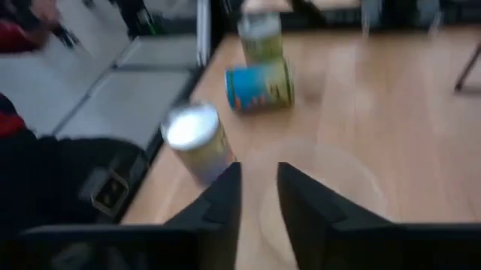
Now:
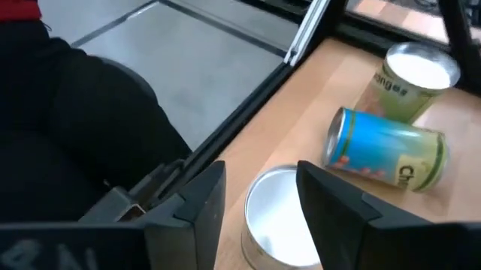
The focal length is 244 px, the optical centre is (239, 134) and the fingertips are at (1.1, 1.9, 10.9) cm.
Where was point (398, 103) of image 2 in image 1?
[259, 53]
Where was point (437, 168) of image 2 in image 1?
[287, 78]
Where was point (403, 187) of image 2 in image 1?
[282, 101]
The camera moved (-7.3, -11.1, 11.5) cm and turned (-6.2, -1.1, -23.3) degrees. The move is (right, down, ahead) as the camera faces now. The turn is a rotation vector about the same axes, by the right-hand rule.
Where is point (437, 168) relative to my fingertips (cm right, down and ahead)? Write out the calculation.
Match in image 1: (287, 78)
Lens distortion: small
Without the rotation = (287, 78) rotated by (6.2, 1.1, 23.3) degrees = (317, 75)
Parallax in x = 317 - 437 = -120 px
Pixels from centre = 317 - 239 = 78 px
Depth = (focal length * move right - pixels from centre * move ahead) / parallax = (244 * (-7.3) - 78 * 11.5) / (-120) = (-1781.2 - 897) / (-120) = -2678.2 / (-120) = 22.3 cm
Right of the camera ~ 18.3 cm
Down from the camera ~ 3.2 cm
Offset = (right, down, depth) - fingertips = (18.3, 3.2, 22.3) - (1.1, 1.9, 10.9) = (17.2, 1.3, 11.4) cm
Between the fingers? no
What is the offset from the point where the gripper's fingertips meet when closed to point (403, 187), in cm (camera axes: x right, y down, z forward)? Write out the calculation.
Match in image 1: (282, 101)
Lens distortion: small
Without the rotation = (282, 101) rotated by (6.2, 1.1, 23.3) degrees = (303, 95)
Parallax in x = 303 - 403 = -100 px
Pixels from centre = 303 - 239 = 64 px
Depth = (focal length * move right - pixels from centre * move ahead) / parallax = (244 * (-7.3) - 64 * 11.5) / (-100) = (-1781.2 - 736) / (-100) = -2517.2 / (-100) = 25.2 cm
Right of the camera ~ 17.2 cm
Down from the camera ~ 5.6 cm
Offset = (right, down, depth) - fingertips = (17.2, 5.6, 25.2) - (1.1, 1.9, 10.9) = (16.1, 3.7, 14.3) cm
Between the fingers? no
